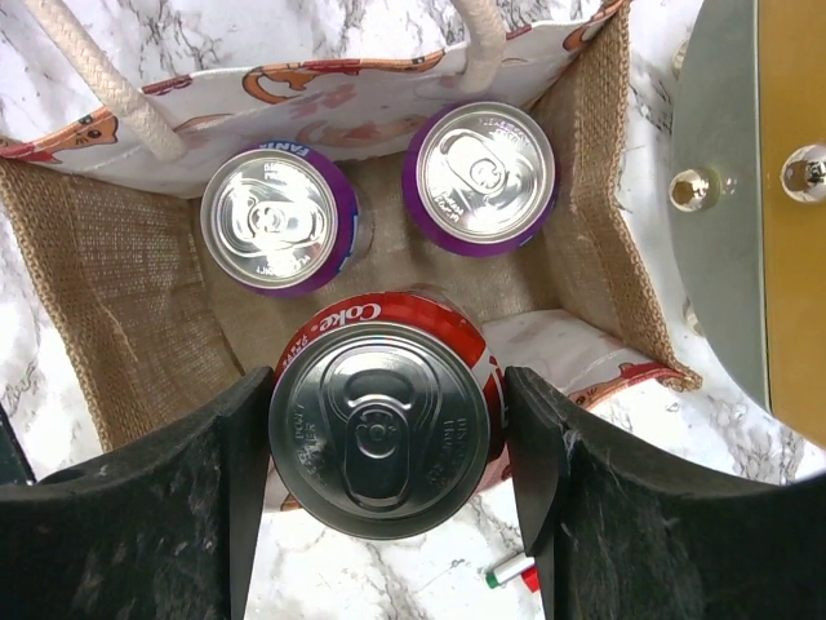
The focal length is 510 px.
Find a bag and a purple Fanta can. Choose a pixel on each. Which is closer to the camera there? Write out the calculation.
Bag: pixel (161, 332), depth ≈ 24.2 cm
Purple Fanta can: pixel (282, 222), depth ≈ 19.9 cm
Compare the depths: 19.9 < 24.2
Closer: purple Fanta can
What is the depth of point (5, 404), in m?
0.327
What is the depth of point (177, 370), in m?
0.244
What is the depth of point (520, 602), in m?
0.350
